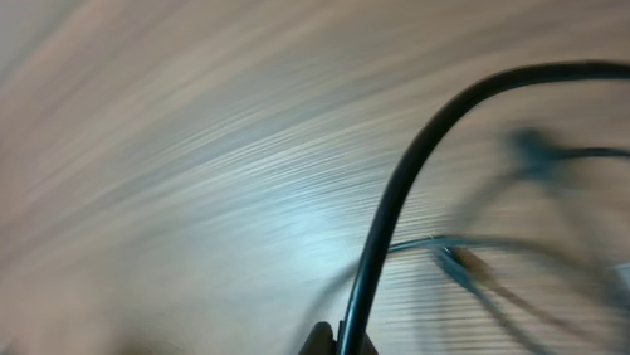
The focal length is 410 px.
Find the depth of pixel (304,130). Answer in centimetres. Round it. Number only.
25
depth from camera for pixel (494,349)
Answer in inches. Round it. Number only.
7
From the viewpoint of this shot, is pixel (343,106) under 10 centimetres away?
Nope.
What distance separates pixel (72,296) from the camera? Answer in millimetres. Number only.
405
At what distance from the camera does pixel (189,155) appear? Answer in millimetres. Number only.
313
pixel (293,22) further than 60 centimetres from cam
Nope.
